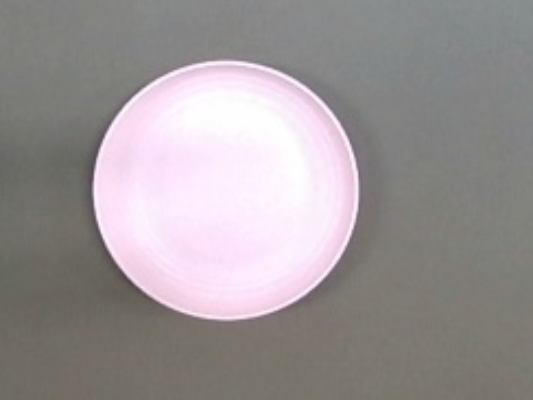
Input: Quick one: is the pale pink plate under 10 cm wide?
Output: No
